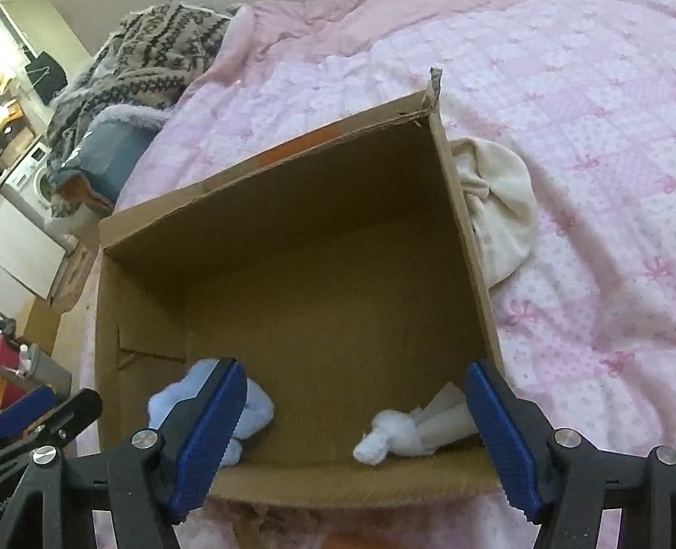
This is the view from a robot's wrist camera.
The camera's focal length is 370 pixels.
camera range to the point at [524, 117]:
14 inches
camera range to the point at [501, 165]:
11 inches
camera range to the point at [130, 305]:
12 inches
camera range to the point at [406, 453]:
8 inches
